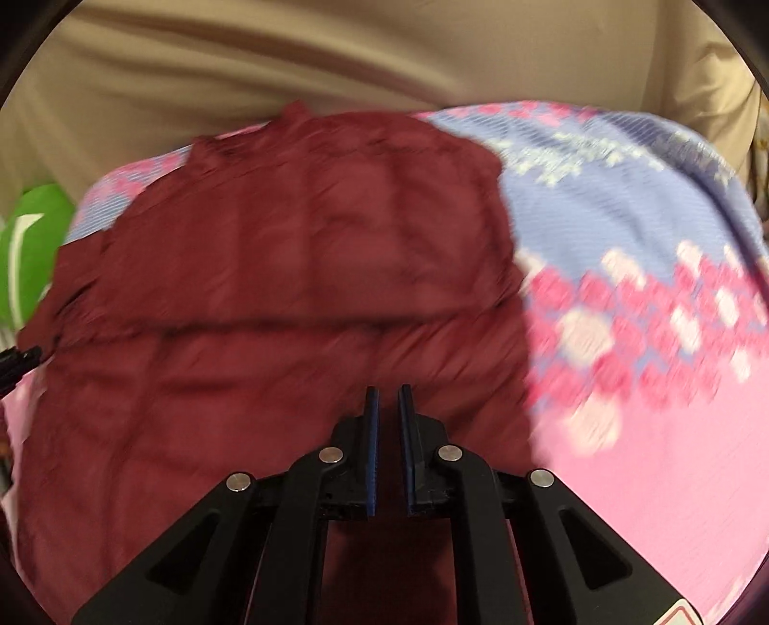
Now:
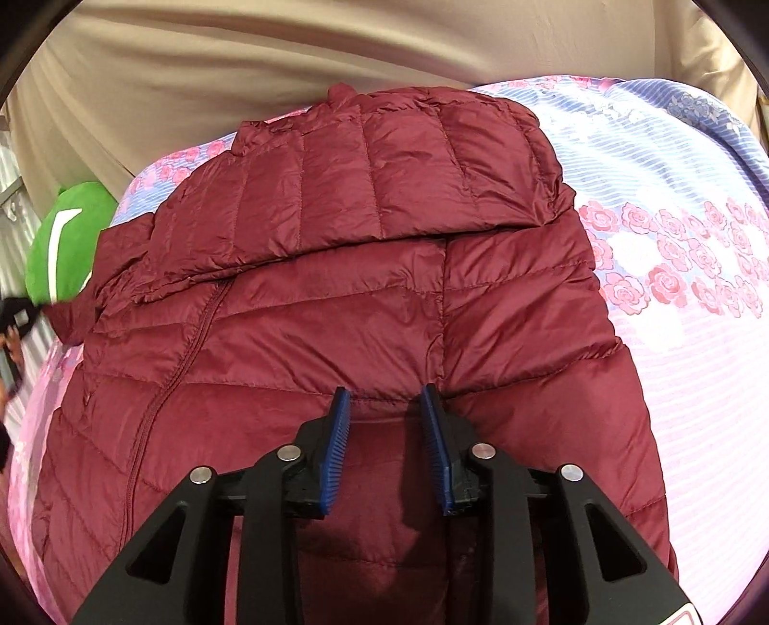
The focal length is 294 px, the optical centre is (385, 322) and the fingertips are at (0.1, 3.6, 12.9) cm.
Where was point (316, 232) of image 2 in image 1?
[247, 305]
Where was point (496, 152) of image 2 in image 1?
[444, 220]
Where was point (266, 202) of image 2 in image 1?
[203, 257]
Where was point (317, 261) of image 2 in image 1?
[251, 335]
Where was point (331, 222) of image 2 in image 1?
[263, 295]
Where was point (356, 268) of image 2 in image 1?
[287, 351]
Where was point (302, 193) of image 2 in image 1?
[237, 253]
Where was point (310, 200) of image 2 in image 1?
[245, 263]
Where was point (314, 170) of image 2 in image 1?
[251, 225]
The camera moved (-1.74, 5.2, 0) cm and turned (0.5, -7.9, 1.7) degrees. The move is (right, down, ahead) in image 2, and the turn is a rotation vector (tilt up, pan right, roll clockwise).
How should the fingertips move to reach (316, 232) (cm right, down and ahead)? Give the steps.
In image 1: (247, 305)
Lens distortion: small
With the camera's turn undone = (247, 305) rotated by (-0.5, 7.9, -1.7) degrees = (293, 312)
Parallax in y = 312 - 232 = 80 px
Pixels from centre = 312 - 322 = -10 px
Depth = (focal length * move down - pixels from centre * move ahead) / parallax = (294 * 5.2 - (-10) * 0) / 80 = (1528.8 - 0) / 80 = 1528.8 / 80 = 19.1 cm
Right of the camera ~ -4.8 cm
Down from the camera ~ -6.2 cm
Offset = (right, down, depth) - fingertips = (-4.8, -6.2, 19.1) - (0.1, 3.6, 12.9) = (-4.9, -9.8, 6.2) cm
Between the fingers? no
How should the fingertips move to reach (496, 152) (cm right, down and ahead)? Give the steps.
In image 1: (444, 220)
Lens distortion: too large to triangulate
Depth ~ 16.7 cm
Right of the camera ~ 7.6 cm
Down from the camera ~ -11.7 cm
Offset = (right, down, depth) - fingertips = (7.6, -11.7, 16.7) - (0.1, 3.6, 12.9) = (7.5, -15.3, 3.8) cm
Between the fingers? no
